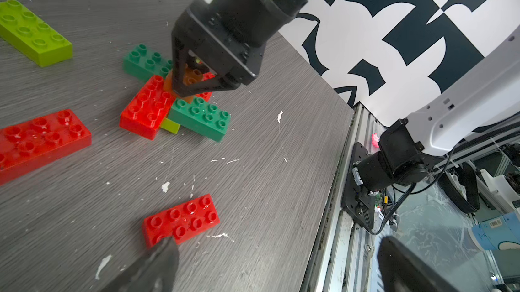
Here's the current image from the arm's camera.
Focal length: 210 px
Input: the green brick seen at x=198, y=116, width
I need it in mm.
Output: 36 mm, roughly.
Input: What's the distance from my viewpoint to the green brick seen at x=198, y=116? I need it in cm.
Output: 24.5 cm, roughly.
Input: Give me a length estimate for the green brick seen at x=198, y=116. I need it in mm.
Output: 66 mm or so.
